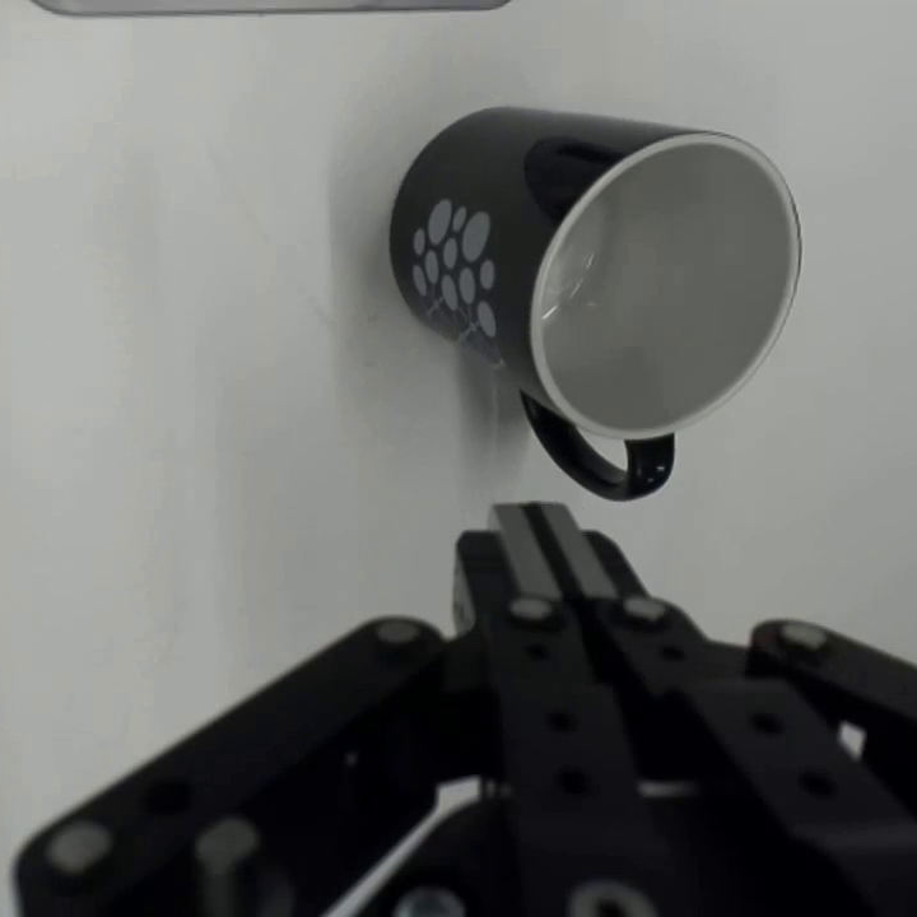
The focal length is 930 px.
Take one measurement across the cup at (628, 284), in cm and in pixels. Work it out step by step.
Physical size: about 12.0 cm
Endpoints: (442, 133), (746, 380)
Apparent size = sqrt((746 - 442)^2 + (380 - 133)^2) = 392 px
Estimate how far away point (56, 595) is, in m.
0.328
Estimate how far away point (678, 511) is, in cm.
40.8
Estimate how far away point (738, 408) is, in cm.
39.7
